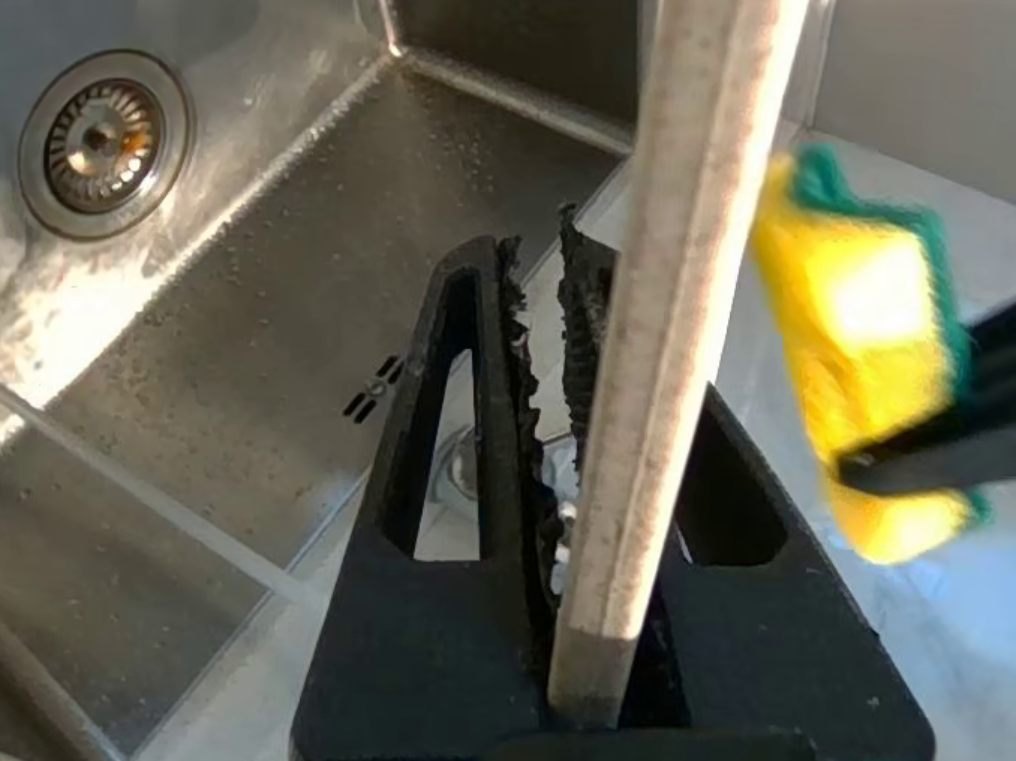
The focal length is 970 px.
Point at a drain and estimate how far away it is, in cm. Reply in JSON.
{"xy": [110, 120], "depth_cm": 55.2}
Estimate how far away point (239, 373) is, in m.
0.598
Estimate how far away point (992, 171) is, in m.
0.720
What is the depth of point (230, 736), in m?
0.521
